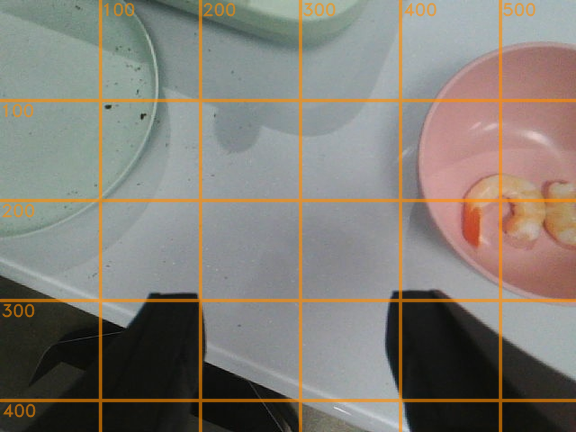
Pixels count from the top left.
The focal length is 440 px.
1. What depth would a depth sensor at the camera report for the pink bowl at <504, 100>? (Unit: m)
0.264 meters or so.
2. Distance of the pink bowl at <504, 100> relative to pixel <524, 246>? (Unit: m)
0.087 meters or so.
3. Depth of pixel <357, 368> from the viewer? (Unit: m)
0.261 meters from the camera.
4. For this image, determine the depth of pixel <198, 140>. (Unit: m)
0.294 meters or so.
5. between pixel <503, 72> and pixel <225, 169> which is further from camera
My answer is pixel <225, 169>.
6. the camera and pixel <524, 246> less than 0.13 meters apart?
no
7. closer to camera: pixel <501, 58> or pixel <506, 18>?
It's pixel <501, 58>.
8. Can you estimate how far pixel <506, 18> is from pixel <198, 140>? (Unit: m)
0.224 meters
